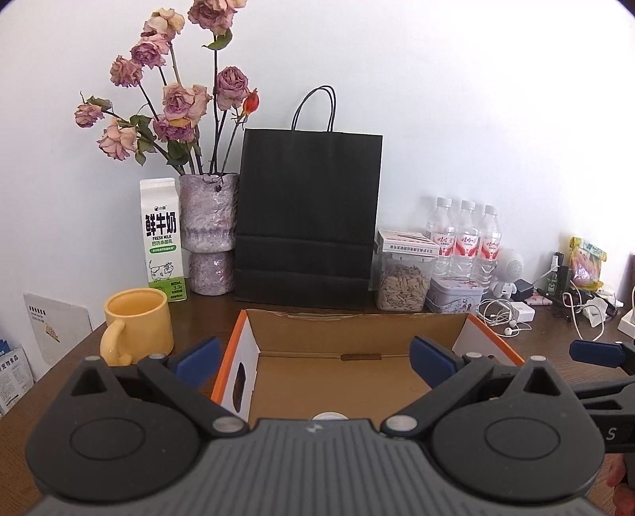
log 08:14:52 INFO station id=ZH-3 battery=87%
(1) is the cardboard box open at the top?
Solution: yes, the cardboard box is open at the top.
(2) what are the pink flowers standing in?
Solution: a tall pale purple vase
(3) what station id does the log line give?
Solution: the log line gives the station id as ZH-3.
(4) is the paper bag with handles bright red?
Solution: no, it's black
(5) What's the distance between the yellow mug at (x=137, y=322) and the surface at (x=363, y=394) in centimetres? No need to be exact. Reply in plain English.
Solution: That's roughly 29 centimeters.
